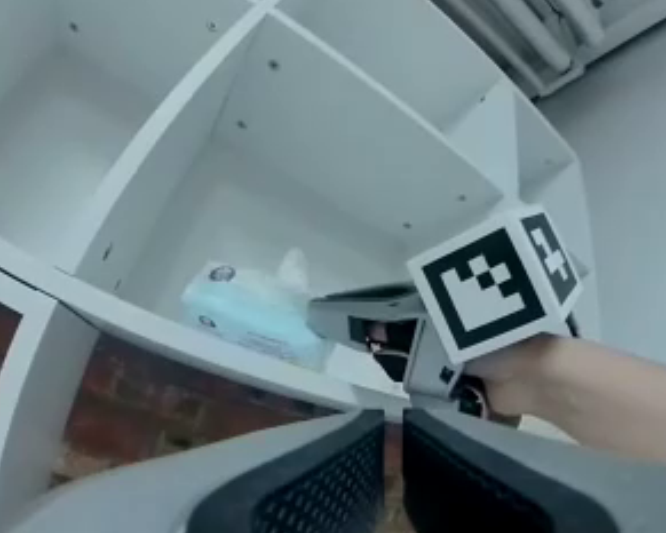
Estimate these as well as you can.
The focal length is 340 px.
Prompt: The pack near (252, 316): less than 500 millimeters from camera? True or false?
Response: True.

Prompt: What's the depth of point (234, 387) in this frame? A rough figure will do. Tell me briefly.
Response: Looks like 513 millimeters.

Prompt: How far does point (449, 133) lie from the point of view of this shot? A rough figure will do. Answer in a sentence.
Response: The depth is 674 millimeters.

Prompt: i need the depth for point (486, 378)
A rough figure will do. Tell me briefly.
Response: Maybe 196 millimeters.

Prompt: Need to know how much deeper point (646, 241) is than point (351, 181). A rough figure will do. Tell me briefly.
Response: 196 millimeters behind.

